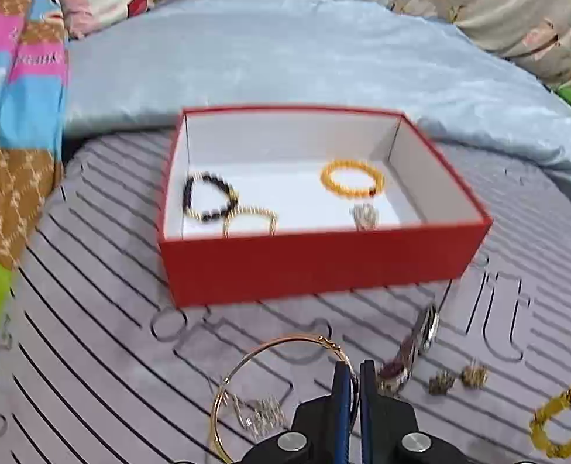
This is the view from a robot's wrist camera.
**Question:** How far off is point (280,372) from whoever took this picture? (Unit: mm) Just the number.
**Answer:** 211

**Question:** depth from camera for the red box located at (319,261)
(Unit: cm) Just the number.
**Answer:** 22.7

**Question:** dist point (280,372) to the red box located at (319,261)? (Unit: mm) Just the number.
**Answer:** 74

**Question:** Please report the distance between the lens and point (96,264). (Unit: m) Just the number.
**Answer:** 0.259

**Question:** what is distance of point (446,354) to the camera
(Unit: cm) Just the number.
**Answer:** 22.4

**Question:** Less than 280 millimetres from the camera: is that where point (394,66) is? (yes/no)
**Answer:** no

